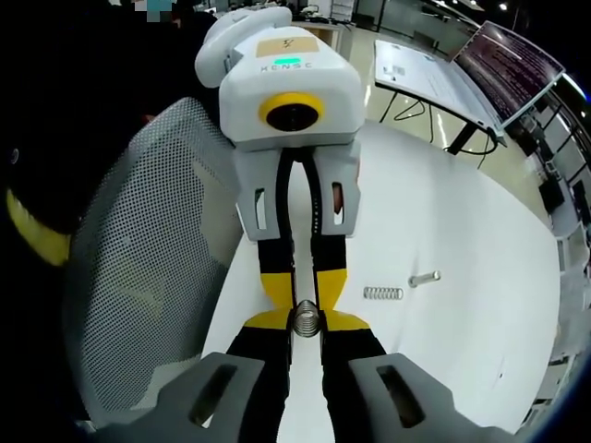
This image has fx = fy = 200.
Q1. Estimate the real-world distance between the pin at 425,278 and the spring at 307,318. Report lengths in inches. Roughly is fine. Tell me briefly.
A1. The spring at 307,318 lies at a distance from the pin at 425,278 of about 7 in.

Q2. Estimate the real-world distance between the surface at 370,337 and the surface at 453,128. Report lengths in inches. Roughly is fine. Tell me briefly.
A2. The surface at 453,128 lies at a distance from the surface at 370,337 of about 95 in.

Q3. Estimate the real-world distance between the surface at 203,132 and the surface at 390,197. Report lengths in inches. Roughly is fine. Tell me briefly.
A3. The surface at 390,197 lies at a distance from the surface at 203,132 of about 11 in.

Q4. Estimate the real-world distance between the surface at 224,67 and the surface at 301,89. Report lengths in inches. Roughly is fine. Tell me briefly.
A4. The surface at 301,89 lies at a distance from the surface at 224,67 of about 2 in.

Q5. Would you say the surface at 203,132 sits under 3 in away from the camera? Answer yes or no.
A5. no

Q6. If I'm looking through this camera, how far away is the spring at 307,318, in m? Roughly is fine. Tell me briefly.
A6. The spring at 307,318 sits 0.11 m from the camera.

